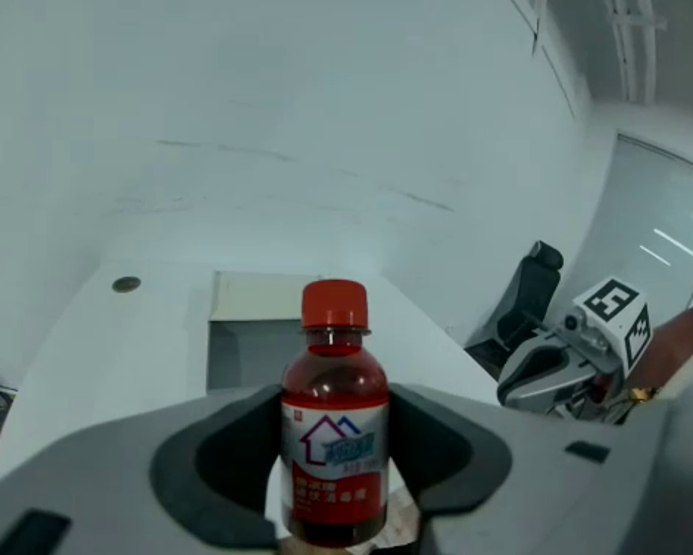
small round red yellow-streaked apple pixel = Small round red yellow-streaked apple not visible
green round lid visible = N
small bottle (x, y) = (334, 435)
